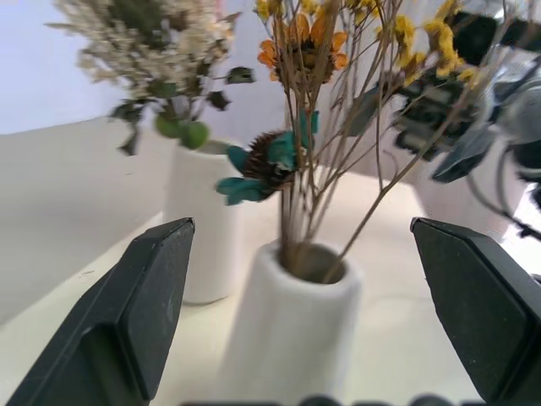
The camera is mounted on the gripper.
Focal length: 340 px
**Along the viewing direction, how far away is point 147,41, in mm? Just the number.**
213

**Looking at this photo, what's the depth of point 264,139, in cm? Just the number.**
16

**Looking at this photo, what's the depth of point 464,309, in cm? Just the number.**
8

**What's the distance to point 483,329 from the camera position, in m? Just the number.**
0.07

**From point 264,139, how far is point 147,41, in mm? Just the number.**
119

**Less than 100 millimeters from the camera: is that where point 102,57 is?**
no

